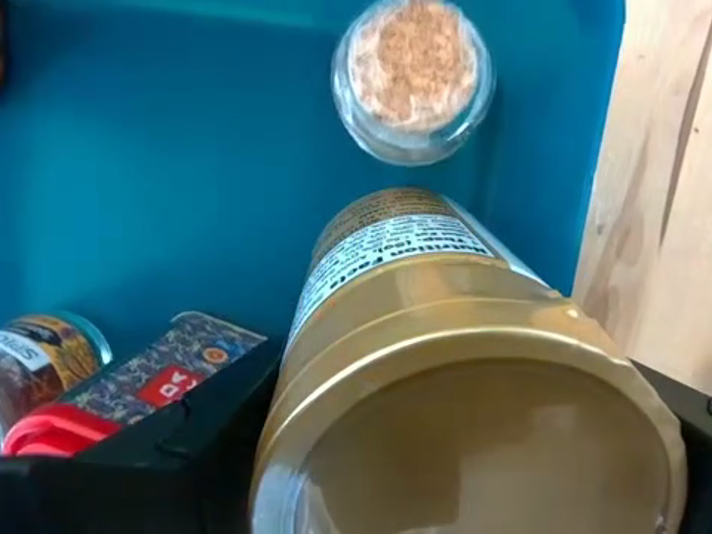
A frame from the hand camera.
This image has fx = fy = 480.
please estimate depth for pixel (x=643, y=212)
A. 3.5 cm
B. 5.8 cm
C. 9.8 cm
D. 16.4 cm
D
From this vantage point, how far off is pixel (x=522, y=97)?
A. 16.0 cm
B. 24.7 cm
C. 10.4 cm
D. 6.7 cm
A
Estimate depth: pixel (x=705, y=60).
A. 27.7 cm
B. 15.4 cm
B
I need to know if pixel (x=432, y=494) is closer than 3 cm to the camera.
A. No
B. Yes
A
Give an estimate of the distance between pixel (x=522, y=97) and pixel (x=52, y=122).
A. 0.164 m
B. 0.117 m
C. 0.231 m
A
